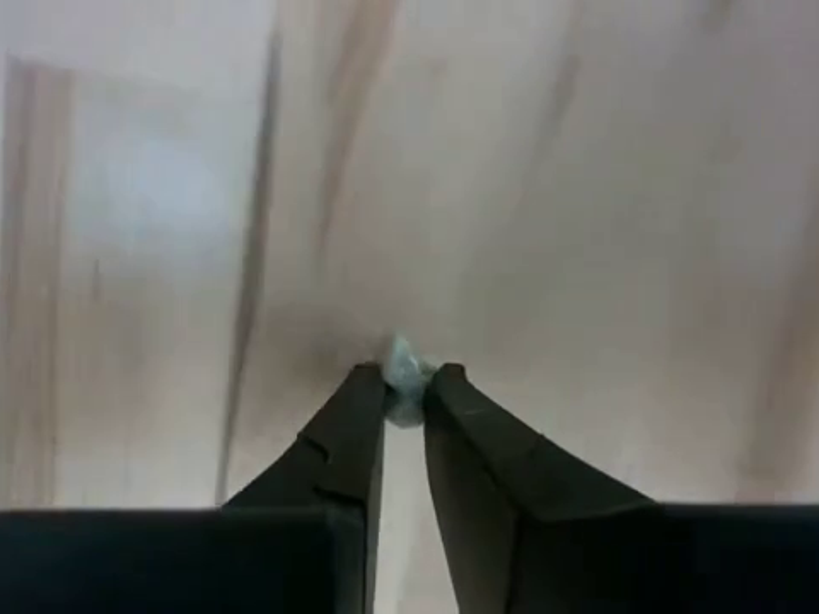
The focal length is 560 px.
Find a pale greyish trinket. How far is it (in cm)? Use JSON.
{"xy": [403, 362], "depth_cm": 11.2}
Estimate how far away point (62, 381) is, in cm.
10.6
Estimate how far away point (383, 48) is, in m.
0.102
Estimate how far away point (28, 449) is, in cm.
10.8
